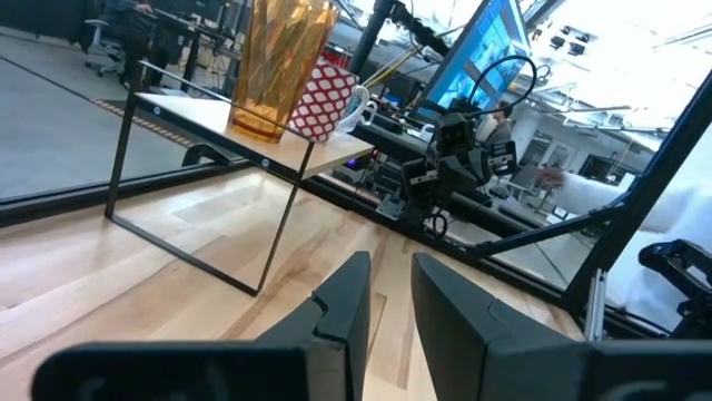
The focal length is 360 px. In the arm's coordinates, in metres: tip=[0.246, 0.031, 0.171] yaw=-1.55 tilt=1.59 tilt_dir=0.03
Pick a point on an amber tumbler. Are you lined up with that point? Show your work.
Amber tumbler: at (293, 23)
Where the gripper would land, going straight down: below the picture
Gap right in the picture ≈ -0.112 m
Gap up in the picture ≈ 0.295 m
Picture right, in the arm's axes = (cos(yaw), sin(yaw)) = (cos(-1.55), sin(-1.55)) = (0.021, -1.000)
Picture up, in the arm's axes = (-sin(yaw), cos(yaw)) = (1.000, 0.021)
Move = gap right × picture right + gap up × picture up = -0.112 × (0.021, -1.000) + 0.295 × (1.000, 0.021) = (0.293, 0.118) m
Target = tip + move = (0.246, 0.031) + (0.293, 0.118) = (0.539, 0.149) m
Length of the move = √(0.293² + 0.118²) = 0.316 m
Lined up (within 0.02 m)? 0.316 ≥ 0.02, so no
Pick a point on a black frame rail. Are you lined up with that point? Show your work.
Black frame rail: at (214, 138)
Where the gripper would land, going straight down: below the picture
Gap right in the picture ≈ -0.152 m
Gap up in the picture ≈ 0.285 m
Picture right, in the arm's axes = (cos(yaw), sin(yaw)) = (cos(-1.55), sin(-1.55)) = (0.021, -1.000)
Picture up, in the arm's axes = (-sin(yaw), cos(yaw)) = (1.000, 0.021)
Move = gap right × picture right + gap up × picture up = -0.152 × (0.021, -1.000) + 0.285 × (1.000, 0.021) = (0.282, 0.158) m
Target = tip + move = (0.246, 0.031) + (0.282, 0.158) = (0.528, 0.189) m
Length of the move = √(0.282² + 0.158²) = 0.323 m
Lined up (within 0.02 m)? 0.323 ≥ 0.02, so no
